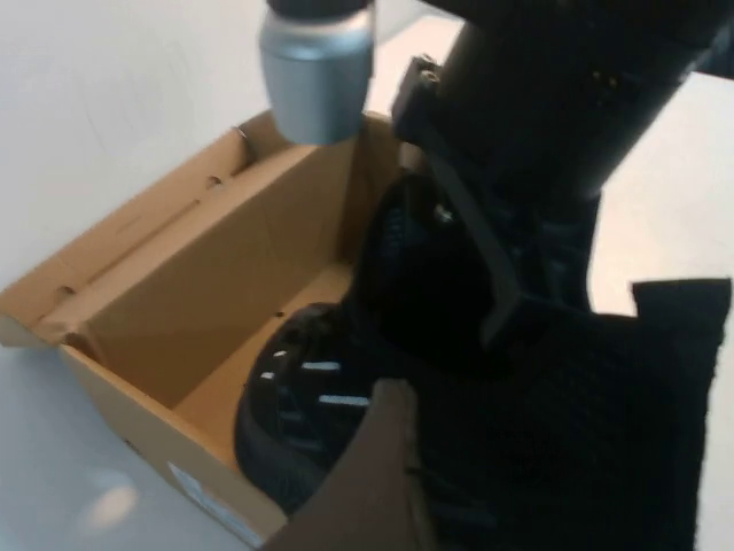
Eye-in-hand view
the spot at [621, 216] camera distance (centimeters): 64
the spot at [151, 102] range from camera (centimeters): 69
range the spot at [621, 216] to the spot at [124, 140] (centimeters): 47
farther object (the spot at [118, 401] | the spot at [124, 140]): spot at [124, 140]
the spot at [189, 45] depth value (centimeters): 69
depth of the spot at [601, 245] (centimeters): 62
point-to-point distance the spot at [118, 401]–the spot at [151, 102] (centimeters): 37
